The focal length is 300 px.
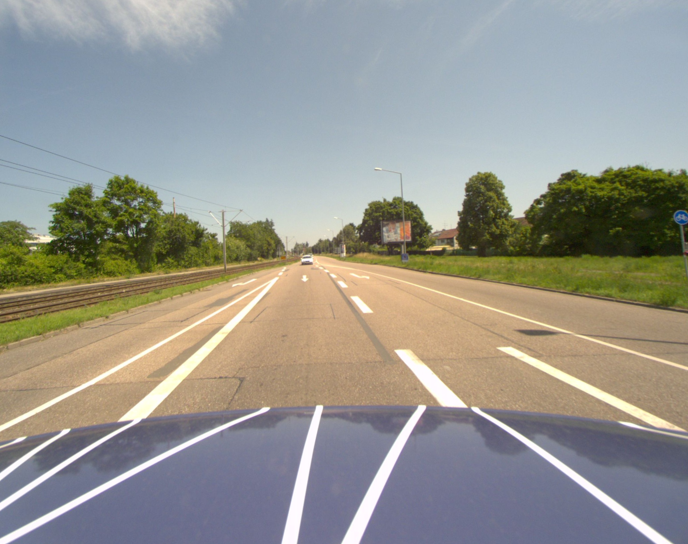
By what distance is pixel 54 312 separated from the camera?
451 inches

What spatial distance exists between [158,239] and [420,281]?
133 feet

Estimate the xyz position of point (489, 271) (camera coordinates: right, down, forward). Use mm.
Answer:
(7871, -68, 17492)

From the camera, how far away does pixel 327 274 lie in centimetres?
2400

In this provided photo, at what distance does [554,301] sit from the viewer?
1036cm

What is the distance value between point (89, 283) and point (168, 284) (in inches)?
401

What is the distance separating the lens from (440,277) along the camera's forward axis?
65.3ft

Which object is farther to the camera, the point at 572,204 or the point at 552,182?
the point at 552,182

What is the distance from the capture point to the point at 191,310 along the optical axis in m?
10.1

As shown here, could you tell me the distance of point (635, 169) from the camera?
35236 millimetres

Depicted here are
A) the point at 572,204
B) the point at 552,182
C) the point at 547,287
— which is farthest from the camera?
the point at 552,182

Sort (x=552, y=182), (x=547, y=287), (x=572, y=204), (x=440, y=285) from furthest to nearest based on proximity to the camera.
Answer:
(x=552, y=182) → (x=572, y=204) → (x=440, y=285) → (x=547, y=287)

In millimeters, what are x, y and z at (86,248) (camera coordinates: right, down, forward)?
(-24168, -2136, 26290)

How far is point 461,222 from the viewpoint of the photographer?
55989mm

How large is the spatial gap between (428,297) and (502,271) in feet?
34.8

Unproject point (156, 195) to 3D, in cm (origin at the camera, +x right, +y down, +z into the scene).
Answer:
(-2314, -929, 3477)

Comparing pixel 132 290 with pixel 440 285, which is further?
pixel 132 290

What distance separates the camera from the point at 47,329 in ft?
23.1

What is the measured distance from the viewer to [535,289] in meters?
12.6

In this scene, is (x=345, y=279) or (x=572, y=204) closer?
(x=345, y=279)

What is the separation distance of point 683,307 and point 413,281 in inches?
398

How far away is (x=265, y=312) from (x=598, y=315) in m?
8.75

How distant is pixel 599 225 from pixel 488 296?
105 feet
